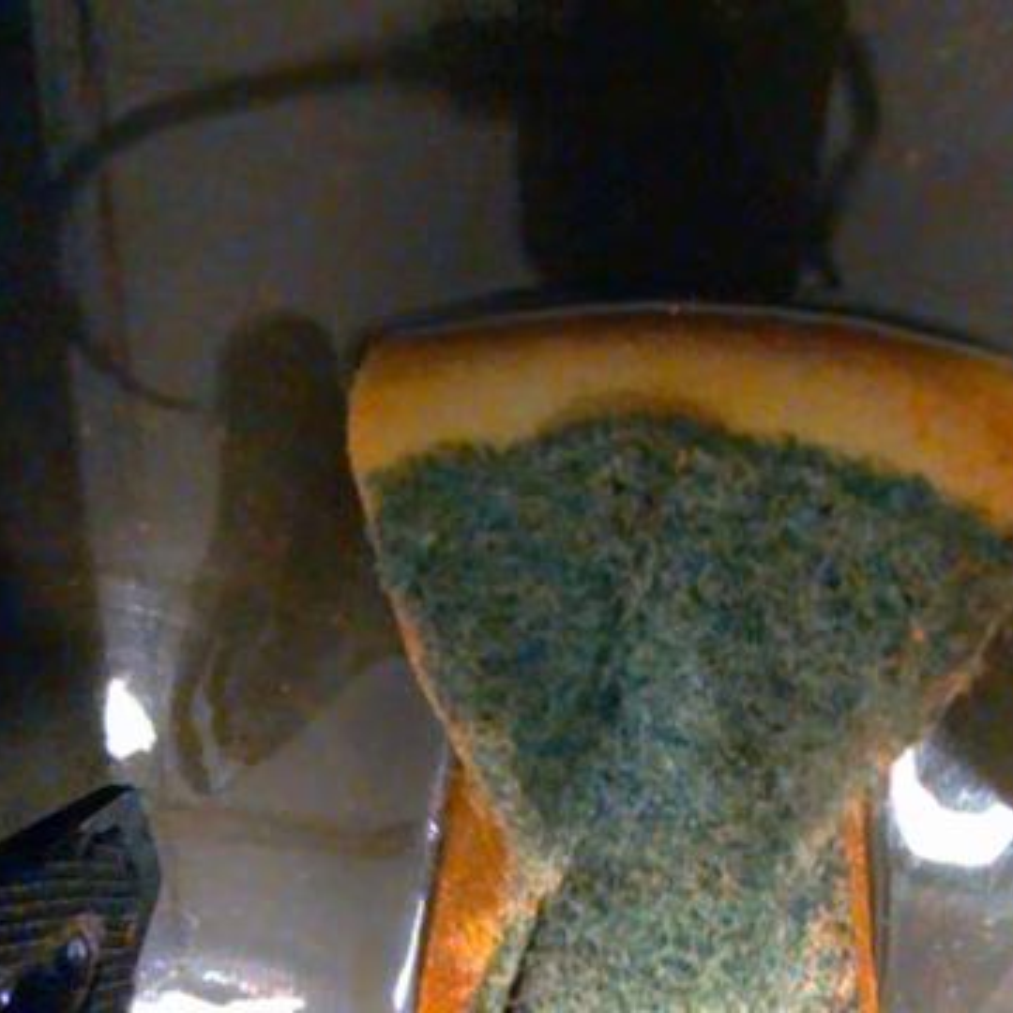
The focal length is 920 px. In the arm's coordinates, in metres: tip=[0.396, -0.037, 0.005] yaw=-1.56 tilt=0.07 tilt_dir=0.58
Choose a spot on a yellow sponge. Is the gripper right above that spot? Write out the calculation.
Yellow sponge: pixel (676, 648)
Spot straight below the gripper: (603, 745)
Error right in the image ~ 0.006 m
Error up in the image ~ 0.027 m
Image right, in the arm's axes = (cos(yaw), sin(yaw)) = (cos(-1.56), sin(-1.56)) = (0.011, -1.000)
Image up, in the arm's axes = (-sin(yaw), cos(yaw)) = (1.000, 0.011)
Move = error right * image right + error up * image up = 0.006 * (0.011, -1.000) + 0.027 * (1.000, 0.011) = (0.027, -0.006) m
Goal = tip + move = (0.396, -0.037) + (0.027, -0.006) = (0.423, -0.043) m
Length of the move = sqrt(0.027**2 + (-0.006)**2) = 0.028 m
Lined up (within 0.02 m)? 0.028 >= 0.02, so no
